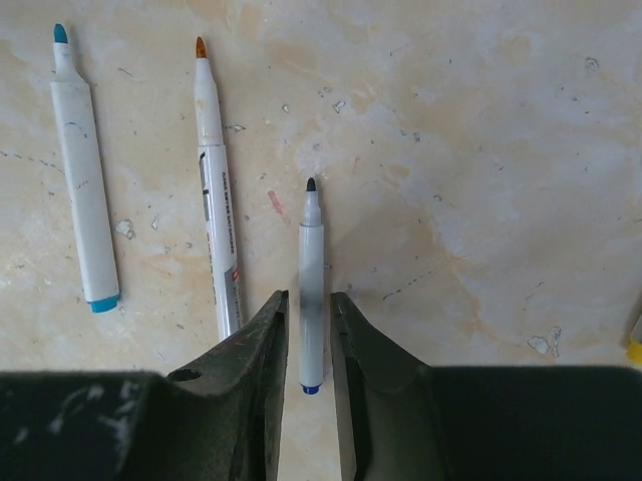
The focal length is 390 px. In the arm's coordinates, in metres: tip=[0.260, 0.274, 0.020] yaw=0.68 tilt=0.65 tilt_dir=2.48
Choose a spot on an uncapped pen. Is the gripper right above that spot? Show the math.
Uncapped pen: at (312, 251)
Spot straight below the gripper: (311, 296)
Gap right in the picture: about 0.000 m
Gap up in the picture: about 0.018 m
Picture right, in the arm's axes = (cos(yaw), sin(yaw)) = (cos(0.68), sin(0.68)) = (0.778, 0.629)
Picture up, in the arm's axes = (-sin(yaw), cos(yaw)) = (-0.629, 0.778)
Move = gap right * picture right + gap up * picture up = 0.000 * (0.778, 0.629) + 0.018 * (-0.629, 0.778) = (-0.011, 0.014) m
Goal = tip + move = (0.260, 0.274) + (-0.011, 0.014) = (0.249, 0.288) m
Distance to move = sqrt((-0.011)^2 + 0.014^2) = 0.018 m
Lined up (within 0.02 m)? 0.018 < 0.02, so yes
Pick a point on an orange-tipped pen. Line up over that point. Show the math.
Orange-tipped pen: at (216, 200)
Spot straight below the gripper: (311, 296)
Gap right in the picture: about -0.035 m
Gap up in the picture: about 0.036 m
Picture right, in the arm's axes = (cos(yaw), sin(yaw)) = (cos(0.68), sin(0.68)) = (0.778, 0.629)
Picture up, in the arm's axes = (-sin(yaw), cos(yaw)) = (-0.629, 0.778)
Move = gap right * picture right + gap up * picture up = -0.035 * (0.778, 0.629) + 0.036 * (-0.629, 0.778) = (-0.050, 0.006) m
Goal = tip + move = (0.260, 0.274) + (-0.050, 0.006) = (0.210, 0.280) m
Distance to move = sqrt((-0.050)^2 + 0.006^2) = 0.050 m
Lined up already (within 0.02 m)? 0.050 >= 0.02, so no
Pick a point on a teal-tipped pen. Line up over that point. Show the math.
Teal-tipped pen: at (80, 170)
Spot straight below the gripper: (311, 296)
Gap right in the picture: about -0.090 m
Gap up in the picture: about 0.046 m
Picture right, in the arm's axes = (cos(yaw), sin(yaw)) = (cos(0.68), sin(0.68)) = (0.778, 0.629)
Picture up, in the arm's axes = (-sin(yaw), cos(yaw)) = (-0.629, 0.778)
Move = gap right * picture right + gap up * picture up = -0.090 * (0.778, 0.629) + 0.046 * (-0.629, 0.778) = (-0.099, -0.021) m
Goal = tip + move = (0.260, 0.274) + (-0.099, -0.021) = (0.161, 0.253) m
Distance to move = sqrt((-0.099)^2 + (-0.021)^2) = 0.101 m
Lined up already (within 0.02 m)? 0.101 >= 0.02, so no
